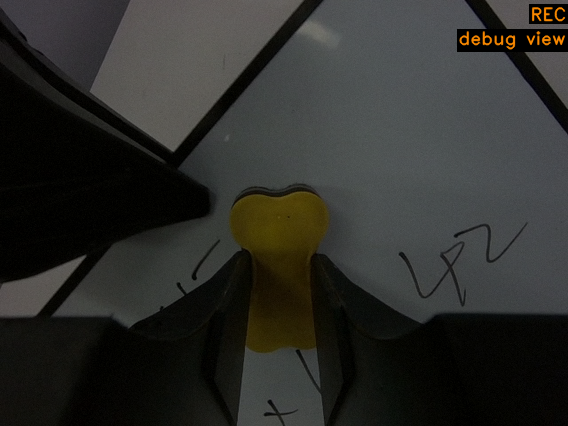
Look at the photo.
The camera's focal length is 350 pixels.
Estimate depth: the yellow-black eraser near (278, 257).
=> Roughly 0.139 m from the viewpoint.
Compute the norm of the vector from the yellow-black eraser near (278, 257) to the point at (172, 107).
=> 0.281 m
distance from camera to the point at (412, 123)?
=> 0.147 m or so.
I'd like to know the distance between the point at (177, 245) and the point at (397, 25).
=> Estimated: 0.131 m.
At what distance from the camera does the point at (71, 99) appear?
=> I'd say 0.117 m.
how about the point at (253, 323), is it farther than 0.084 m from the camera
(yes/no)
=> yes
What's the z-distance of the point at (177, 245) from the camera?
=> It's roughly 0.161 m from the lens.
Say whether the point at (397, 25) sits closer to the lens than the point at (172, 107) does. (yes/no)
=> yes
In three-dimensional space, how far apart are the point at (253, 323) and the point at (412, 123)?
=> 0.107 m or so.
